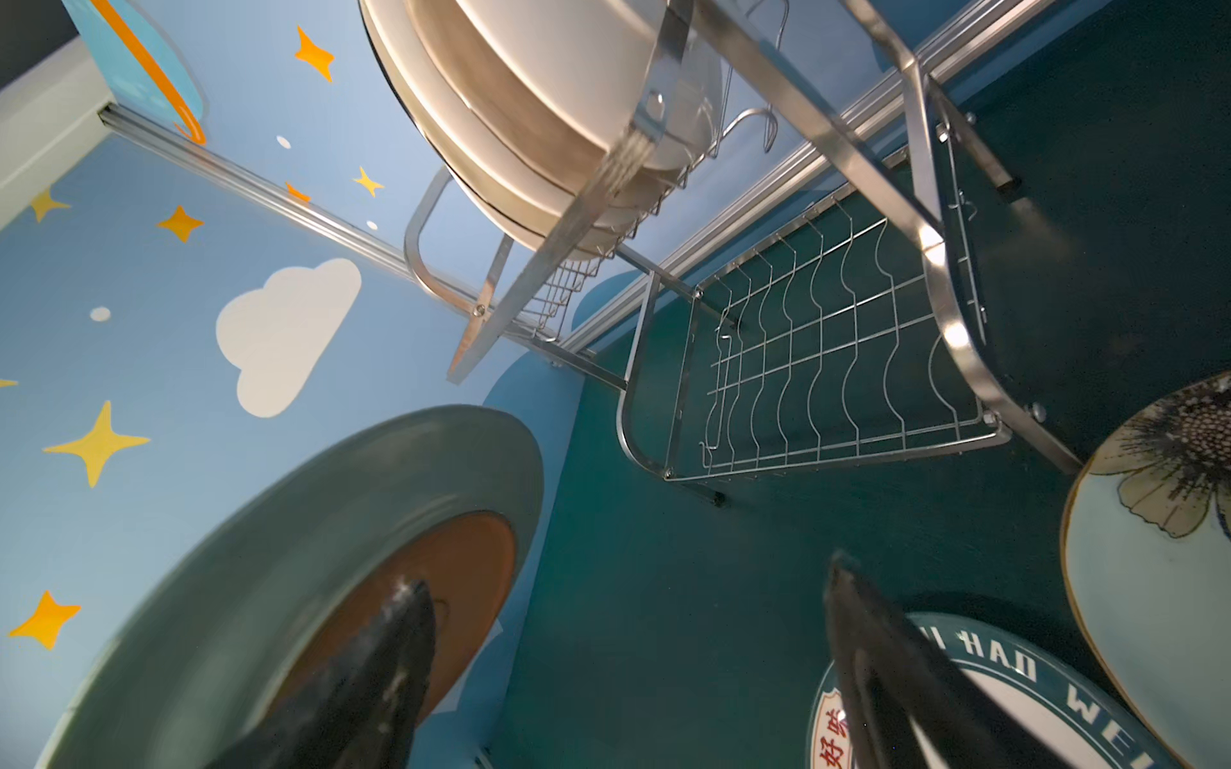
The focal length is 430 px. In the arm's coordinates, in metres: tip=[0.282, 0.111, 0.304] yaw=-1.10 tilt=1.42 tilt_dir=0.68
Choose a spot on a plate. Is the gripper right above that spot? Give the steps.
Plate: at (1071, 714)
Going straight down, the gripper lands at: (1122, 768)
Gap right in the picture ≈ -0.005 m
Gap up in the picture ≈ 0.019 m
Picture right, in the arm's axes = (cos(yaw), sin(yaw)) = (cos(-1.10), sin(-1.10)) = (0.454, -0.891)
Picture up, in the arm's axes = (-sin(yaw), cos(yaw)) = (0.891, 0.454)
Move = gap right · picture right + gap up · picture up = -0.005 · (0.454, -0.891) + 0.019 · (0.891, 0.454) = (0.015, 0.013) m
Goal = tip + move = (0.282, 0.111) + (0.015, 0.013) = (0.297, 0.124) m
Length of the move = √(0.015² + 0.013²) = 0.01985 m
Lined up (within 0.02 m)? 0.01985 < 0.02, so yes
